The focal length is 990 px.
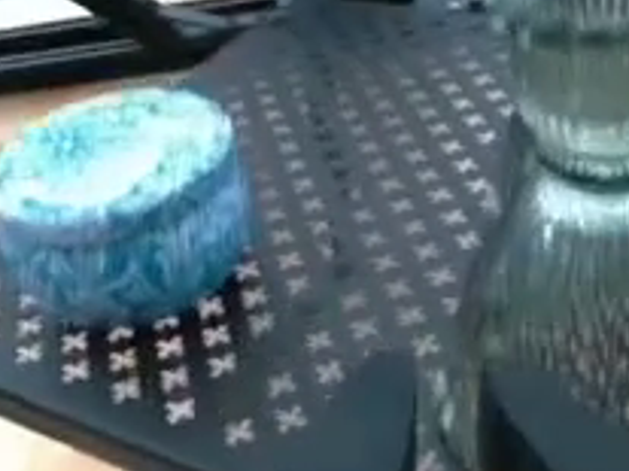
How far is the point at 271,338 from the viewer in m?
0.232

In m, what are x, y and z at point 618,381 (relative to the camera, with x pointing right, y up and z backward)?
(0.052, -0.025, -0.167)

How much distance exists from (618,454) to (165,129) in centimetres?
18.0

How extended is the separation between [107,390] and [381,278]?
0.232ft

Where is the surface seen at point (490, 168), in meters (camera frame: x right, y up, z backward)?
(0.050, 0.019, -0.279)

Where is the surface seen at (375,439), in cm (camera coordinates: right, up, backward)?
(0.5, -1.7, -8.3)

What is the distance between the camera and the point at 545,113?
160 mm

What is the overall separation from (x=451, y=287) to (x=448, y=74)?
4.38 inches

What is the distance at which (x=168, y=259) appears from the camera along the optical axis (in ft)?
0.744

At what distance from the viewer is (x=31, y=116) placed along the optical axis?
651 millimetres

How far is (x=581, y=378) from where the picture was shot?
0.169m

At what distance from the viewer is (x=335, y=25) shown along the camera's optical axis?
36.8 centimetres

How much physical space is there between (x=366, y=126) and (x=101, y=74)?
0.409 m

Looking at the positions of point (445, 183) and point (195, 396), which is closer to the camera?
point (195, 396)

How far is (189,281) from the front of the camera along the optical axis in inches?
9.19

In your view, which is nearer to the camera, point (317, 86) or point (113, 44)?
point (317, 86)

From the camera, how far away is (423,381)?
0.213 meters

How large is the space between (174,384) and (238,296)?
32mm

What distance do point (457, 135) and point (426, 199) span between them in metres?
0.034

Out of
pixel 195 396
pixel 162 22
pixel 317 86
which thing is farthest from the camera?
pixel 162 22

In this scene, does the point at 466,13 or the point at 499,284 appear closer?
the point at 499,284

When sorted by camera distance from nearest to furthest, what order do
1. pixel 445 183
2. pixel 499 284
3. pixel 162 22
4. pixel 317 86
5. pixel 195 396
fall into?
1. pixel 499 284
2. pixel 195 396
3. pixel 445 183
4. pixel 317 86
5. pixel 162 22

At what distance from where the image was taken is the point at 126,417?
219 mm
